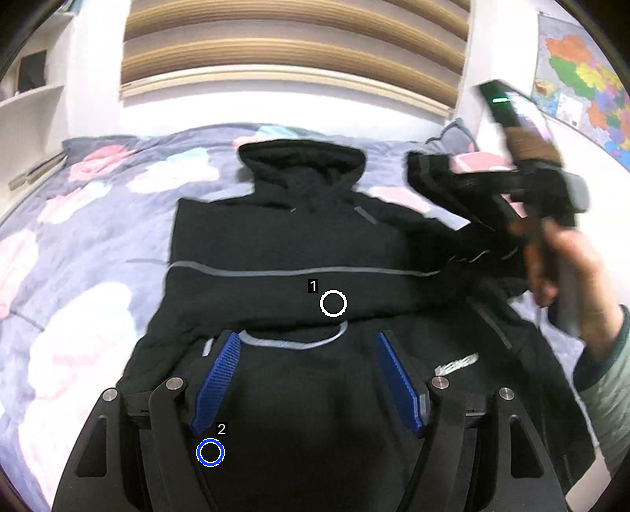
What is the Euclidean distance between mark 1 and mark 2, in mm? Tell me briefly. The distance from mark 1 to mark 2 is 185 millimeters.
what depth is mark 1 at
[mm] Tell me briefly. Looking through the camera, mark 1 is about 251 millimeters away.
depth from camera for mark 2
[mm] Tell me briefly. In camera coordinates, mark 2 has a depth of 134 millimeters.
